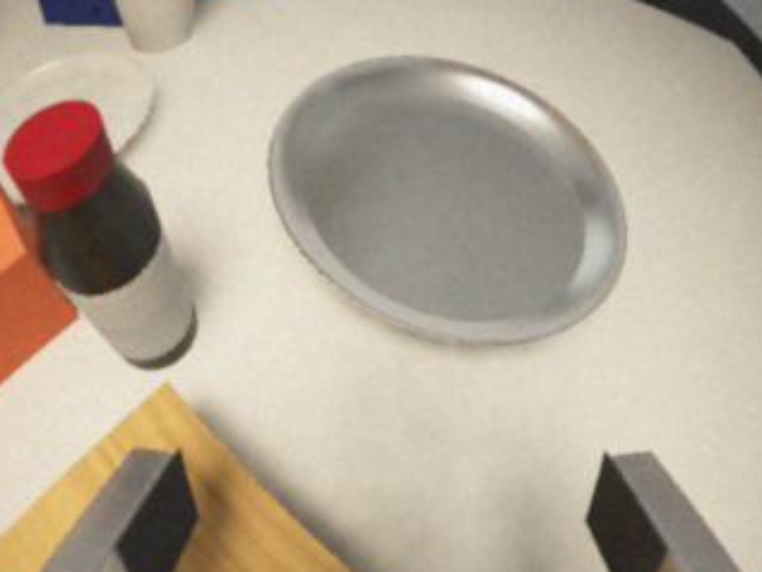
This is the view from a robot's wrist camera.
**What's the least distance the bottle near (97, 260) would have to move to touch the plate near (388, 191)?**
5.2 cm

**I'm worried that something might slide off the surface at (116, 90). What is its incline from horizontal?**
1°

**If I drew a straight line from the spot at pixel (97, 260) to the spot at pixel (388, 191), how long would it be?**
16.8 cm

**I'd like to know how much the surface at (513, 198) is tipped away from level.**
0°

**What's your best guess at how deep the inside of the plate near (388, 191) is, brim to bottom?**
1.8 cm

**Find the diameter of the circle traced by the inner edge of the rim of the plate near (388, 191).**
20.6 cm

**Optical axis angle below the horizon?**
60°

